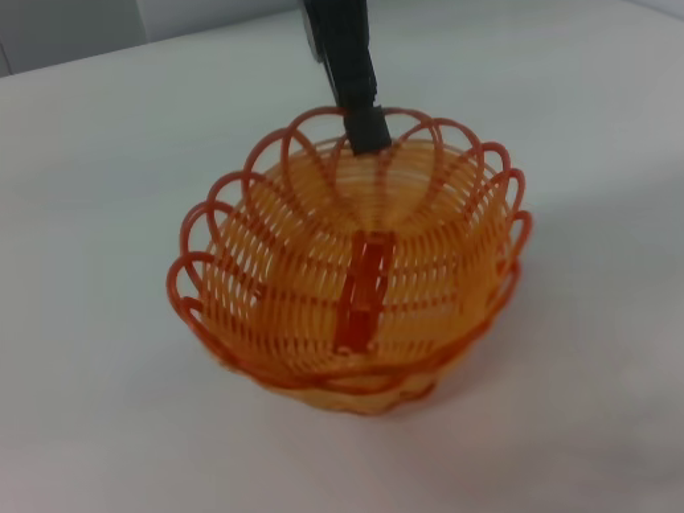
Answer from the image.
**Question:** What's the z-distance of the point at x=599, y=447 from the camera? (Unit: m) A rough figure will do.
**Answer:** 0.29m

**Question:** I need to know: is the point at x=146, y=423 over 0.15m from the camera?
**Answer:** yes

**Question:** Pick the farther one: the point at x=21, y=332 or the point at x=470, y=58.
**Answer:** the point at x=470, y=58

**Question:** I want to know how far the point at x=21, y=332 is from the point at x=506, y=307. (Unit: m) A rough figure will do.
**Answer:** 0.24m

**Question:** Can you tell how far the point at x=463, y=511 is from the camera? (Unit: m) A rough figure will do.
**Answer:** 0.28m

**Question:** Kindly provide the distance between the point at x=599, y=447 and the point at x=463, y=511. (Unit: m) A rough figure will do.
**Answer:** 0.06m

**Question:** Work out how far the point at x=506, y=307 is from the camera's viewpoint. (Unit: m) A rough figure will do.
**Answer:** 0.37m

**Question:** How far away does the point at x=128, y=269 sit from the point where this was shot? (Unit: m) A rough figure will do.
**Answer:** 0.44m

